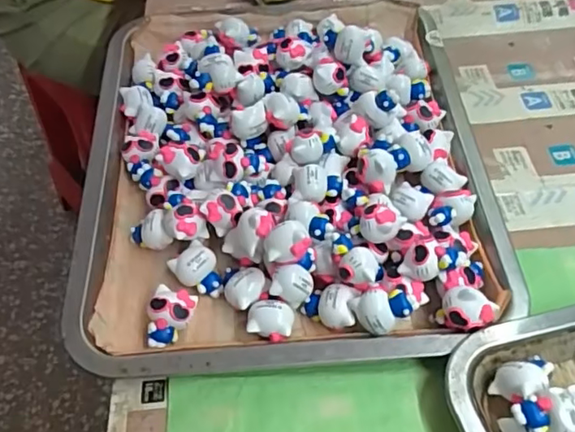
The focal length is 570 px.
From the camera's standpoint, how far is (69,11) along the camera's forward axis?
806 millimetres

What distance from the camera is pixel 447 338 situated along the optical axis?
0.303m

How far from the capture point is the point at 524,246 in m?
0.364

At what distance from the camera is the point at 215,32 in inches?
17.23

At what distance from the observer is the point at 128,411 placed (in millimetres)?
302

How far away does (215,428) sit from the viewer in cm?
29.4

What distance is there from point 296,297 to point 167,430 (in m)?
0.098

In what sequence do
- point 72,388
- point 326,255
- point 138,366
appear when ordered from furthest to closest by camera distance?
point 72,388 → point 326,255 → point 138,366

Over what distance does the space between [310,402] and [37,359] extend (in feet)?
3.338

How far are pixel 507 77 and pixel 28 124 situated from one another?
4.981 feet

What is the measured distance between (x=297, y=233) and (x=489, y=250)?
0.123 m

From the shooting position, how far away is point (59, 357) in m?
1.151

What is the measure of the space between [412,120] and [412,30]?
0.358 feet

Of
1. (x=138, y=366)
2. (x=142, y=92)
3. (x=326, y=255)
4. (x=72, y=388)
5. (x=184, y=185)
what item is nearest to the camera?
(x=138, y=366)

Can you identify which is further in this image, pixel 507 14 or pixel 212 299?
pixel 507 14

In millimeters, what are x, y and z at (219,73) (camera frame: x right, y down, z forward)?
(-47, -98, 393)

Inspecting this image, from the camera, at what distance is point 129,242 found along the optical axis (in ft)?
1.208

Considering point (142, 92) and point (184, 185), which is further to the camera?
point (142, 92)

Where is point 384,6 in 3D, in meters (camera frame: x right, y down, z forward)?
(0.081, -0.175, 0.478)

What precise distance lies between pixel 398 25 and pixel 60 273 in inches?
41.18

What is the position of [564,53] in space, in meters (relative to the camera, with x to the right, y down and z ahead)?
(0.231, -0.135, 0.478)

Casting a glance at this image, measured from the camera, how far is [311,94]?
402 mm

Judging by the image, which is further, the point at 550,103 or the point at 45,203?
the point at 45,203
